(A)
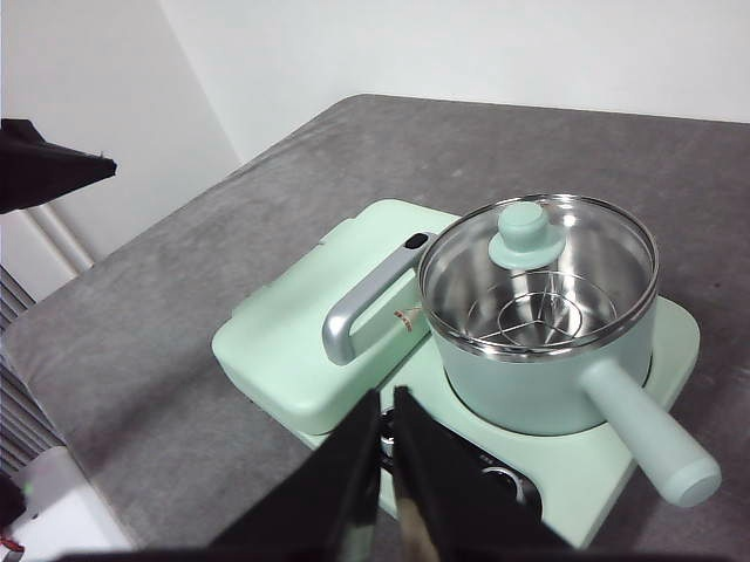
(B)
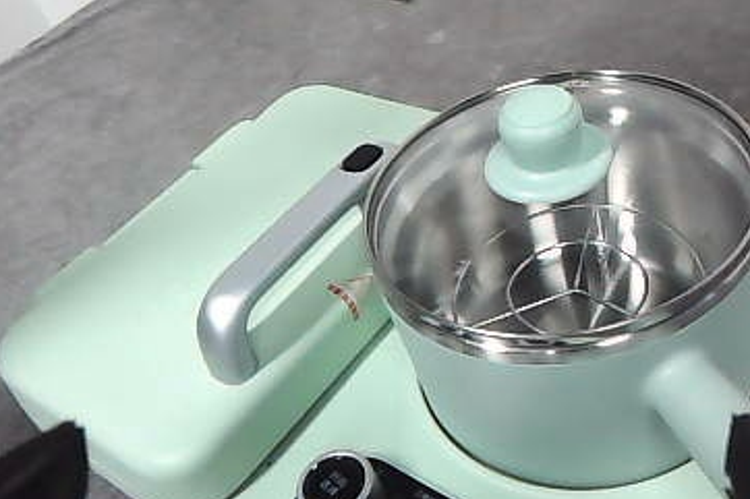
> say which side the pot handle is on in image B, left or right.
Left.
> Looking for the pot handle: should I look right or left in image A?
Right.
